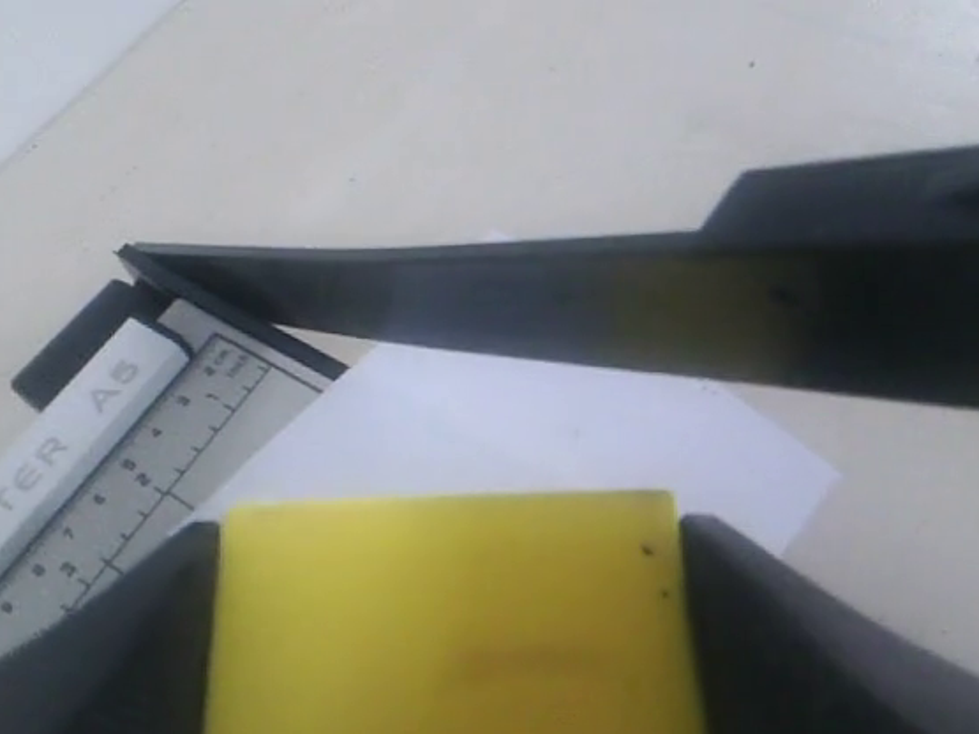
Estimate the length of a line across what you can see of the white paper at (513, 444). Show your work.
True size ≈ 13.6 cm
Endpoints: (284, 430), (828, 464)
Apparent size = √((828 - 284)² + (464 - 430)²) = 545 px
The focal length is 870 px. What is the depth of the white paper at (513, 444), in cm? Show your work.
Distance = focal length · true size / apparent size = 870 · 13.6 / 545 = 21.7 cm
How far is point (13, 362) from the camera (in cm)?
27.2
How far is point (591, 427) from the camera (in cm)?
22.6
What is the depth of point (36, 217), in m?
0.30
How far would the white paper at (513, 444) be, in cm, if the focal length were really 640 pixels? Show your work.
Distance = focal length · true size / apparent size = 640 · 13.6 / 545 = 16.0 cm
